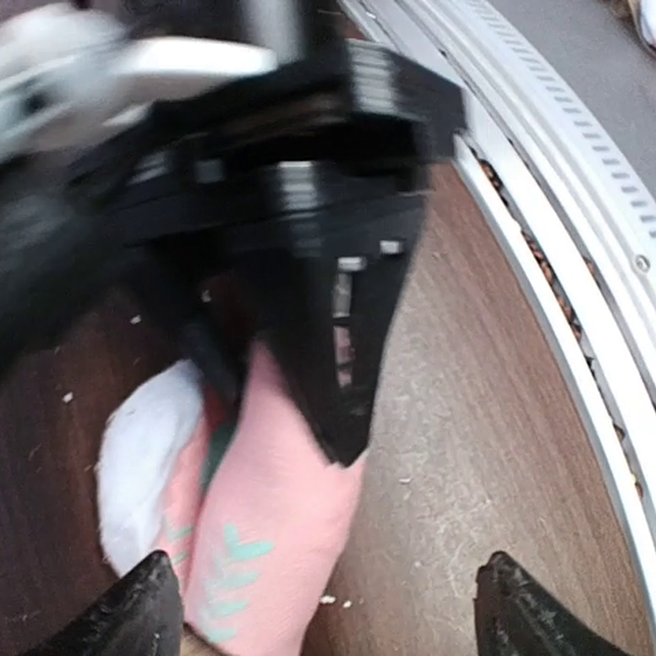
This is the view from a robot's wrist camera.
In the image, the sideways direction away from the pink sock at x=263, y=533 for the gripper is right.
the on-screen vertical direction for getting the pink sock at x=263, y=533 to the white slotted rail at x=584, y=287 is up
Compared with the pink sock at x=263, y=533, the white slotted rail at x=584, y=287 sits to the right in the photo.
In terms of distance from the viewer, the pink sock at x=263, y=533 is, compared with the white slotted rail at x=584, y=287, closer.
